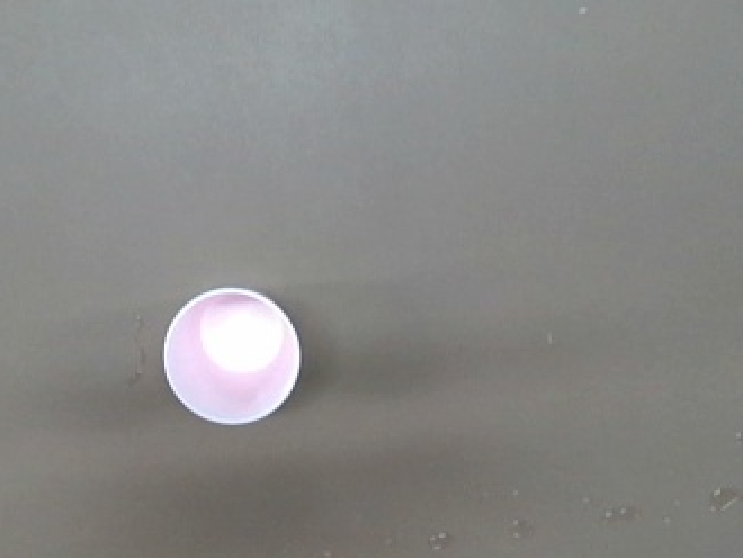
width of the pink cup less than 6 inches? -> Yes
Give the horizontal direction the pink cup has to move in to be centred in the image. -> right
